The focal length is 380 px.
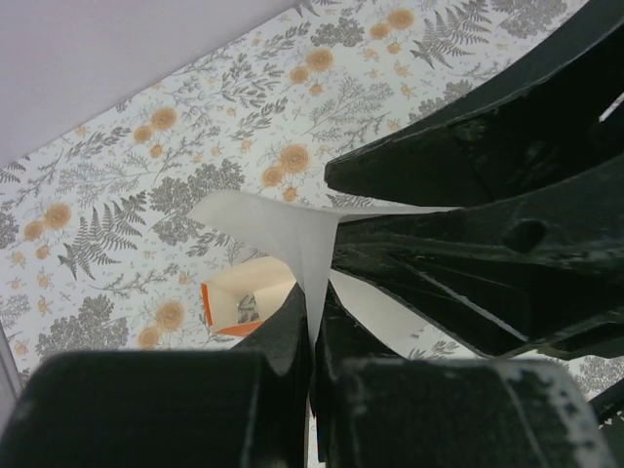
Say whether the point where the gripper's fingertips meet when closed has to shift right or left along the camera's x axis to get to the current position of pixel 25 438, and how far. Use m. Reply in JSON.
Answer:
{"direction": "left", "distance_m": 0.021}

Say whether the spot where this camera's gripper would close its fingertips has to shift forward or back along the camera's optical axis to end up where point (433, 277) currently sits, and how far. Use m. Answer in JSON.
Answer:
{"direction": "back", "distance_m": 0.029}

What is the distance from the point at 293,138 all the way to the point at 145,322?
13.07 inches

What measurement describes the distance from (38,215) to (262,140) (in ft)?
1.168

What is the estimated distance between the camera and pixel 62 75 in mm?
522

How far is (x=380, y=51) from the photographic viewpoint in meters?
0.593

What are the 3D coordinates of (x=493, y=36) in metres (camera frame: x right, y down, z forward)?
(0.272, -0.307, 0.585)

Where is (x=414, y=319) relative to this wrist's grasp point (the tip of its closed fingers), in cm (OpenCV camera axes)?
(12.7, 8.9, 34.2)

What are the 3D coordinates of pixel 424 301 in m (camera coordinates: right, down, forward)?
(0.038, 0.024, 0.136)

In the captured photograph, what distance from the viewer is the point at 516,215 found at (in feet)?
0.293

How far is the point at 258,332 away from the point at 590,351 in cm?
9.9

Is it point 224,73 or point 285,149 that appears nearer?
point 285,149

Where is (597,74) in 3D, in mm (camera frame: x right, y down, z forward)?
(72, -41, 97)

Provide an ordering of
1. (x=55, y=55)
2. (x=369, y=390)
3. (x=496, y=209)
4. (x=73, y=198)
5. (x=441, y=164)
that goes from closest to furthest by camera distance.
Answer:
(x=369, y=390)
(x=496, y=209)
(x=441, y=164)
(x=55, y=55)
(x=73, y=198)

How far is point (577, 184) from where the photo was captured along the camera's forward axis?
8.0 centimetres

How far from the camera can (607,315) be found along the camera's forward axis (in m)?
0.086

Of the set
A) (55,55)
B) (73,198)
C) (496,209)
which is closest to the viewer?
(496,209)

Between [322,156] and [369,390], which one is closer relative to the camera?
[369,390]

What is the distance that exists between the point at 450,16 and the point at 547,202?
2.090 ft

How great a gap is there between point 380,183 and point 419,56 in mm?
520

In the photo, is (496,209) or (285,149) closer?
(496,209)

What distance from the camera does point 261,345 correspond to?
0.268 feet

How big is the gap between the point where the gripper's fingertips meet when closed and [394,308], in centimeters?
36.8

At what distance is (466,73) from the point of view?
0.572 meters

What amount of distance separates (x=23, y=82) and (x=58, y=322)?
326 mm

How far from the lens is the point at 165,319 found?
51.6 cm

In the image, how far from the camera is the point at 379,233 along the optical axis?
0.117 m
